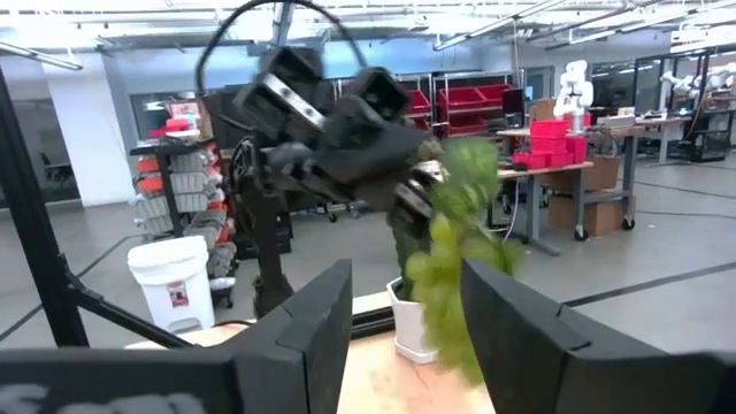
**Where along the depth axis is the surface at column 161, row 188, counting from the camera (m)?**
2.48

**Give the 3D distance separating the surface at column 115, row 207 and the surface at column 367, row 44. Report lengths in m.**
4.51

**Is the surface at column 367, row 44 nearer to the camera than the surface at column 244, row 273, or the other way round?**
surface at column 244, row 273

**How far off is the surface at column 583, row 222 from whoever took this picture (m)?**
3.41

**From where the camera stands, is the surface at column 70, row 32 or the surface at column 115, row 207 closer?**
surface at column 70, row 32

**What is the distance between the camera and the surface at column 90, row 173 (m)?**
5.28

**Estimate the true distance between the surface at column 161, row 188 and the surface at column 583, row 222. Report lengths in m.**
3.51

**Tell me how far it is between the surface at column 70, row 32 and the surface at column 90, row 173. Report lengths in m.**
1.91

